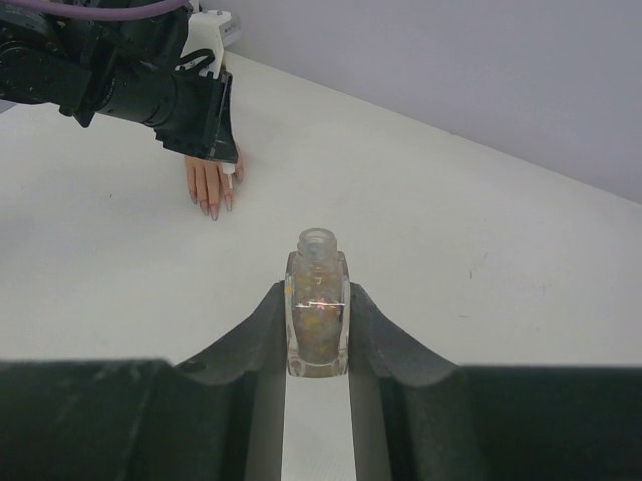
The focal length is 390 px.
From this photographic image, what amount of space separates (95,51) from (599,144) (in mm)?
693

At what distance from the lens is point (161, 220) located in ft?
1.819

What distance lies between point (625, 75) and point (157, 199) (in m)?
0.686

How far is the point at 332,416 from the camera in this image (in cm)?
41.6

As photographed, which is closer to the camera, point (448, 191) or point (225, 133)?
point (225, 133)

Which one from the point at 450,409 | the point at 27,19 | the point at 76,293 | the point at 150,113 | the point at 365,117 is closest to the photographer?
the point at 450,409

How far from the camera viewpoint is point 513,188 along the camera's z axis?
2.109 feet

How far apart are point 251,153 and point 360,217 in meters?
0.217

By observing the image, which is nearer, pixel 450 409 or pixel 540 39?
pixel 450 409

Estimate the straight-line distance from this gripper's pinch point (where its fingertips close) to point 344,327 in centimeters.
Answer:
3.0

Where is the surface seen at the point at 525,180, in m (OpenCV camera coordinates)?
(0.343, -0.109, 0.658)

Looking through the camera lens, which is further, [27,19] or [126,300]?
[126,300]

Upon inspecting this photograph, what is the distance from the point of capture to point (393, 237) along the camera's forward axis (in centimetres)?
56.6

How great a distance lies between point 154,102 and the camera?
35.6cm

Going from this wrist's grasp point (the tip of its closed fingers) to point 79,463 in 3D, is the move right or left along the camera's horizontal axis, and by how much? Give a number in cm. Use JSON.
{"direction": "left", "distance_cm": 1.7}

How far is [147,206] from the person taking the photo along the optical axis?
22.35 inches

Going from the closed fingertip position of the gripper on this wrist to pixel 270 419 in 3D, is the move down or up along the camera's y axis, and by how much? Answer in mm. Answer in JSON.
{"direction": "down", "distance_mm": 23}

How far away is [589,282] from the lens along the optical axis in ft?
1.792

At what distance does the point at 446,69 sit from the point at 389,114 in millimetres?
129

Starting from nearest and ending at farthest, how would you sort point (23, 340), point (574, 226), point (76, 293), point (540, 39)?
1. point (23, 340)
2. point (76, 293)
3. point (540, 39)
4. point (574, 226)

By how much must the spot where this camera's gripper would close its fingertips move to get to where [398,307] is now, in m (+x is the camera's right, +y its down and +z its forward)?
(0.099, 0.061, 0.351)

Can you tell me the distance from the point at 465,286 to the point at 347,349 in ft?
1.453

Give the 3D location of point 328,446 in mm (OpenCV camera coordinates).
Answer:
(6, 206, 399)

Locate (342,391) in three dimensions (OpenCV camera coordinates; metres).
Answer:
(0.023, 0.162, 0.433)

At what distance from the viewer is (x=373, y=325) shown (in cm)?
10.1

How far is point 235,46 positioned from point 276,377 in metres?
0.857

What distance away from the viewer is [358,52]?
2.277 ft
